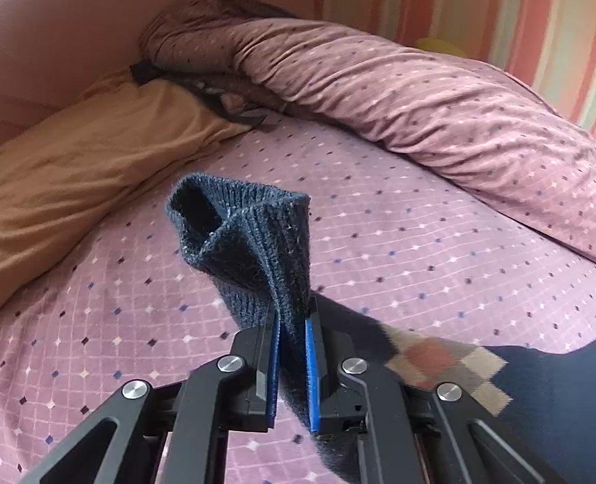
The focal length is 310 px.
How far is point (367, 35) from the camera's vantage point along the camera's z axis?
53.6 cm

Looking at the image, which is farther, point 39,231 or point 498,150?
point 498,150

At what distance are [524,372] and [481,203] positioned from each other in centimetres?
32.3

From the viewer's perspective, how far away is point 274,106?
60.7 centimetres

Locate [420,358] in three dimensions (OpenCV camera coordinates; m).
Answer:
(0.115, 0.110, 0.260)

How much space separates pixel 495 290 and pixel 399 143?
293mm

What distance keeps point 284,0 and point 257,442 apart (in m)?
1.390

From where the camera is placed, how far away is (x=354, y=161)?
50.1 centimetres

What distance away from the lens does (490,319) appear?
1.004 ft

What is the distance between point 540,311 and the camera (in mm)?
313

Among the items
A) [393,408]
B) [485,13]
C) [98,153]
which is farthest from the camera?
[485,13]

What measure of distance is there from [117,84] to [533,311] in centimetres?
89.2

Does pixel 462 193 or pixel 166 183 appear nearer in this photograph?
pixel 166 183

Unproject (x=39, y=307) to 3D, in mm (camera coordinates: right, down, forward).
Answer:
(-295, 79, 255)

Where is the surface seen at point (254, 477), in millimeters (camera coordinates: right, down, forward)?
(-32, 181, 184)

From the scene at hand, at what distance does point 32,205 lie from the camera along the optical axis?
0.937 feet

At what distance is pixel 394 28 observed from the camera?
1100 millimetres

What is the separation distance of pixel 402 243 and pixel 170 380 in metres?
0.310

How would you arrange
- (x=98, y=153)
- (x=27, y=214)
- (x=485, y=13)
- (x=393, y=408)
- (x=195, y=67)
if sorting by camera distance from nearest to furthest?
(x=393, y=408), (x=27, y=214), (x=98, y=153), (x=195, y=67), (x=485, y=13)

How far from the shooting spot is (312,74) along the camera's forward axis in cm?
50.2

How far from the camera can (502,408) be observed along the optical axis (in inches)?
8.27

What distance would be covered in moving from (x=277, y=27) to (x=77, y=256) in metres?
0.557
